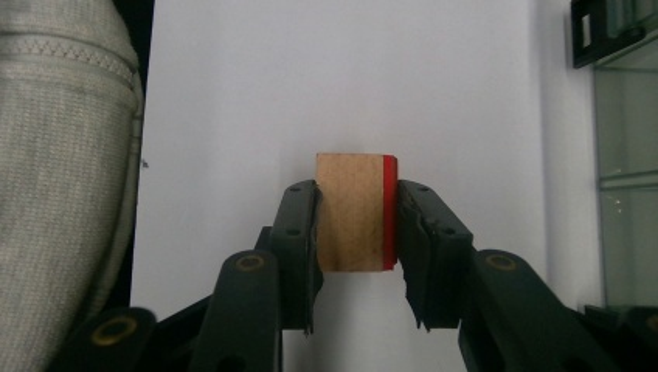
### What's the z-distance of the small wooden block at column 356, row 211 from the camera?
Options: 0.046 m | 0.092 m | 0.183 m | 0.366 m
0.092 m

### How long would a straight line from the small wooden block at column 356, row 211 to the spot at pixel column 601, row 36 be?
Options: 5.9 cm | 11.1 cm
11.1 cm

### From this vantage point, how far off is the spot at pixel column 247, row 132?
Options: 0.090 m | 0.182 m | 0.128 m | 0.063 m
0.128 m

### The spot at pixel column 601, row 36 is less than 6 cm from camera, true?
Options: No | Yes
No

